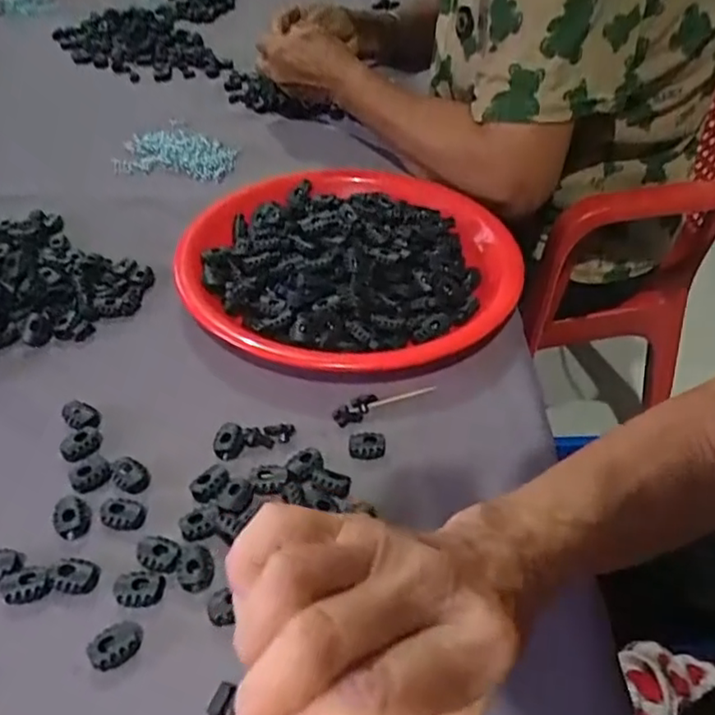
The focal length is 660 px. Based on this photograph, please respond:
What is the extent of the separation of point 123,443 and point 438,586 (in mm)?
253

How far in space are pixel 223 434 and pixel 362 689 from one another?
0.733ft

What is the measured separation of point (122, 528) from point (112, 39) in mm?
760

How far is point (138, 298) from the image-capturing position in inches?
18.95

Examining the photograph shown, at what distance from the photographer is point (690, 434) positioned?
323mm

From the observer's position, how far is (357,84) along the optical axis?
63.4 centimetres

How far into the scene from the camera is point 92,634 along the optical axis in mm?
304

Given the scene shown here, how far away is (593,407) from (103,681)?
1.003 metres

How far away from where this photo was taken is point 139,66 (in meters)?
0.815

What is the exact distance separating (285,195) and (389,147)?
0.450 ft

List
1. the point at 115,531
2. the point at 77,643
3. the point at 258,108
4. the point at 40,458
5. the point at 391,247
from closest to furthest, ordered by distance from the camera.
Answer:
the point at 77,643, the point at 115,531, the point at 40,458, the point at 391,247, the point at 258,108

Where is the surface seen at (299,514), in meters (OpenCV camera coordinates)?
(-0.020, 0.054, 0.226)

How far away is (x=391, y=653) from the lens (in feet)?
0.616

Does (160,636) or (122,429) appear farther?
(122,429)

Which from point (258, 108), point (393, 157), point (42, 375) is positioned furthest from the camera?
point (258, 108)

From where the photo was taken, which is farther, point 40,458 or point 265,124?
point 265,124

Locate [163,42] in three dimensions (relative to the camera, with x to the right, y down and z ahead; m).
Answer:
(-0.254, -0.412, 0.857)

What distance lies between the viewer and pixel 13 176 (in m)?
0.616

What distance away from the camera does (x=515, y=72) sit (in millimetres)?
533

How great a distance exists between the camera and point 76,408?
1.321ft

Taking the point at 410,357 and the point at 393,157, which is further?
the point at 393,157

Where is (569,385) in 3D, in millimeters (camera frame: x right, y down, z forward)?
(365, 49, 1125)

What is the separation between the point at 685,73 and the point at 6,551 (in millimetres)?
652
